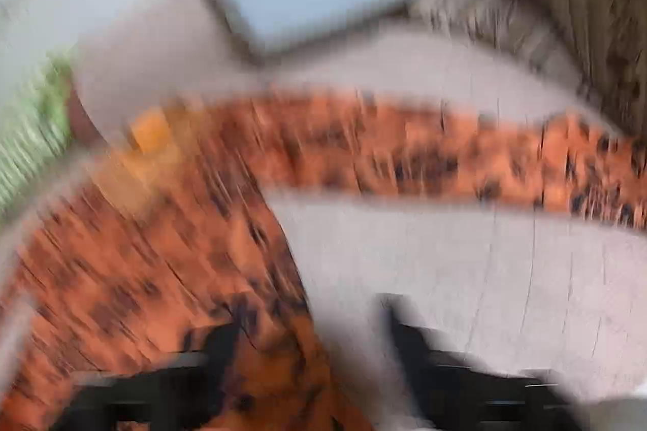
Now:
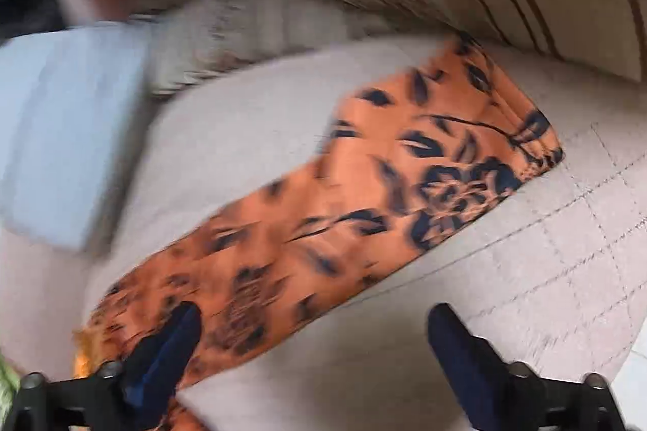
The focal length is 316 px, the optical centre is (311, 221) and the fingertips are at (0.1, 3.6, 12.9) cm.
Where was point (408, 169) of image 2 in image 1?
[582, 171]
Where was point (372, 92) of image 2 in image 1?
[583, 123]
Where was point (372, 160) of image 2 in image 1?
[567, 152]
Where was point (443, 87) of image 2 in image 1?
[614, 154]
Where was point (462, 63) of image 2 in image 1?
[631, 152]
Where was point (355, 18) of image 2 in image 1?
[587, 85]
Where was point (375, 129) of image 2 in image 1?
[575, 141]
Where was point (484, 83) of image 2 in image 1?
[637, 169]
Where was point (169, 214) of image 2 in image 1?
[379, 81]
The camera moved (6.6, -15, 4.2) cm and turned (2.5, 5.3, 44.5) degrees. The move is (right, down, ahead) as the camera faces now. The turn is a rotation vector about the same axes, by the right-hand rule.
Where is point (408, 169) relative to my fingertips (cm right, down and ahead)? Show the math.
In image 1: (582, 171)
Lens distortion: too large to triangulate
Depth by eye ≈ 17.3 cm
Right of the camera ≈ 5.6 cm
Down from the camera ≈ -3.0 cm
Offset = (right, down, depth) − fingertips = (5.6, -3.0, 17.3) − (0.1, 3.6, 12.9) = (5.5, -6.6, 4.4) cm
Would closing now pinch that exact spot? no
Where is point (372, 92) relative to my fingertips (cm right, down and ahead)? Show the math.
In image 1: (583, 123)
Lens distortion: too large to triangulate
Depth by eye ≈ 19.0 cm
Right of the camera ≈ 4.0 cm
Down from the camera ≈ -8.4 cm
Offset = (right, down, depth) − fingertips = (4.0, -8.4, 19.0) − (0.1, 3.6, 12.9) = (3.9, -12.0, 6.1) cm
Would closing now pinch that exact spot? no
